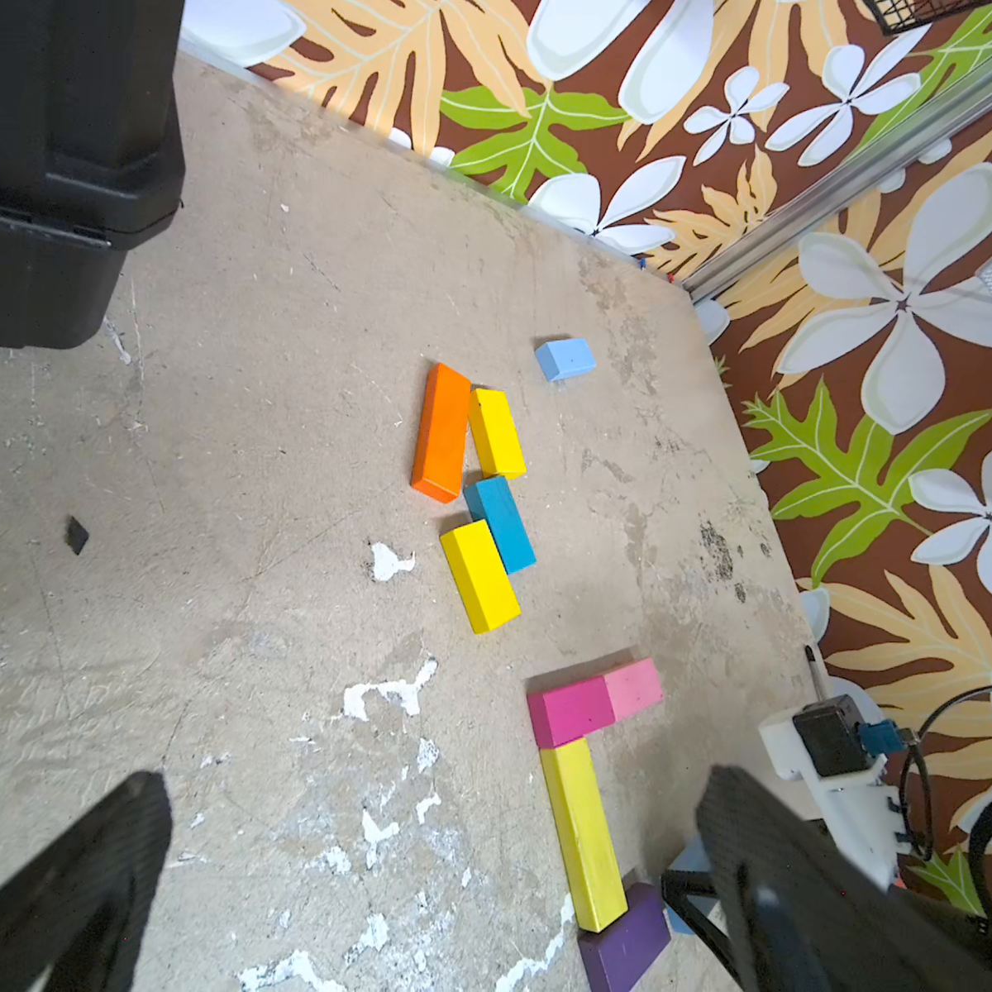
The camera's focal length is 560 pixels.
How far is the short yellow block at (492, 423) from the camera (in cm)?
37.3
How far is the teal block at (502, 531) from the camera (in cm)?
34.3
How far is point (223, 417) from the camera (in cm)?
28.8
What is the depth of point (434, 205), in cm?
46.6
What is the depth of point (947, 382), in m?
0.596
